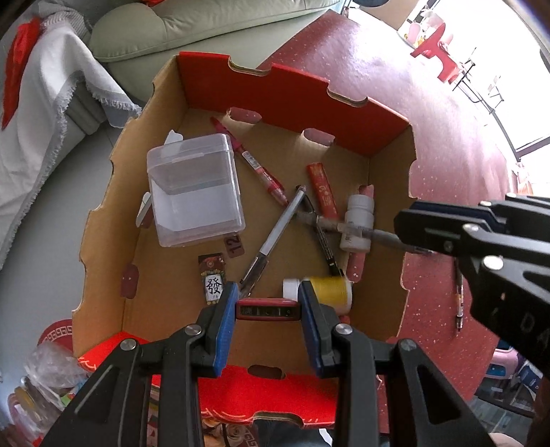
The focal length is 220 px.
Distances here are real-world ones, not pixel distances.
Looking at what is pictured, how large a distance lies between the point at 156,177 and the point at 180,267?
0.09 metres

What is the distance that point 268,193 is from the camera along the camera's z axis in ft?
0.73

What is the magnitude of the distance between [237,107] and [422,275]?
0.31m

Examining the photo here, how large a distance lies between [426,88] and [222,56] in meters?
0.43

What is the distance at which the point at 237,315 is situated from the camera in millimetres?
101

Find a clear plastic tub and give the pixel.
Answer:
[194, 192]

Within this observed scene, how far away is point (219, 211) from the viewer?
0.15 metres

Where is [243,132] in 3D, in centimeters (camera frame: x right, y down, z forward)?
(-3.4, -10.2, 23.1)

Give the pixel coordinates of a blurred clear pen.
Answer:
(344, 226)

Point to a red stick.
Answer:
(321,189)

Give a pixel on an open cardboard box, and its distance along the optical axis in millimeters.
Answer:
(290, 92), 181 millimeters

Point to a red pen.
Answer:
(258, 167)

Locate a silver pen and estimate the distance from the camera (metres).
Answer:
(276,235), 0.202 metres

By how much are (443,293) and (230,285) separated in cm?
31.0

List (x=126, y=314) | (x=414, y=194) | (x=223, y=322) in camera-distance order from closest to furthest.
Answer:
1. (x=223, y=322)
2. (x=126, y=314)
3. (x=414, y=194)

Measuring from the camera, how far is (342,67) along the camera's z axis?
28.3 centimetres

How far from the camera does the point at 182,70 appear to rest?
16.3 centimetres

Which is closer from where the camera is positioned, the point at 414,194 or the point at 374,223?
the point at 374,223

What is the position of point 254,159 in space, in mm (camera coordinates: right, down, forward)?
(-21, -65, 217)

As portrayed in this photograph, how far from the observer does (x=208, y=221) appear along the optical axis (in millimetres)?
150

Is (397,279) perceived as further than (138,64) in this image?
No

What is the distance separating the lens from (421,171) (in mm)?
270

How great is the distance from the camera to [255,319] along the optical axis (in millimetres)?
101
